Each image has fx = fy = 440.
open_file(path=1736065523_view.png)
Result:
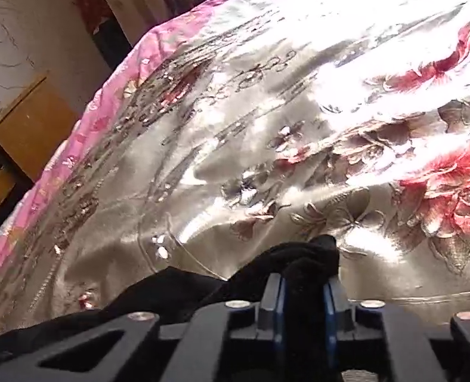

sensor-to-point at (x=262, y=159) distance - 16.2 in
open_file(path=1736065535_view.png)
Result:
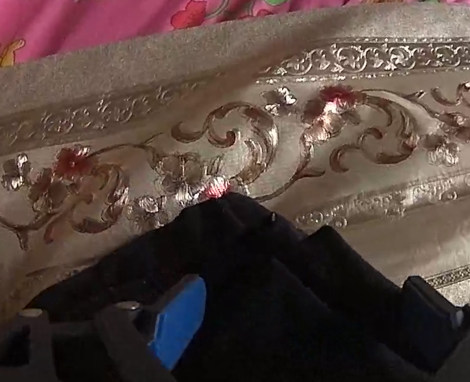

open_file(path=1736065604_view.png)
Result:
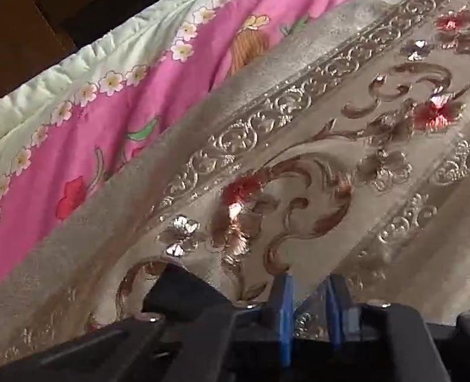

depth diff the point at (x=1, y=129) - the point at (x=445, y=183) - 8.6 in
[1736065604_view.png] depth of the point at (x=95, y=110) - 13.6 in
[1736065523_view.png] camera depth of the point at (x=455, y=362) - 3.0 in
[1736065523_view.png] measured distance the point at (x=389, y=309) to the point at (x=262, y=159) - 12.7 in
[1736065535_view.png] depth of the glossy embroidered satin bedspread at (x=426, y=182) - 9.6 in
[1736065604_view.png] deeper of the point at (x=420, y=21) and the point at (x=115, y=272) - The point at (x=420, y=21)
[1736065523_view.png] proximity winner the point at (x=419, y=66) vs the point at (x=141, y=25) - The point at (x=419, y=66)
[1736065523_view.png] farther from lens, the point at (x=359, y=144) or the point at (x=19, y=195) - The point at (x=19, y=195)
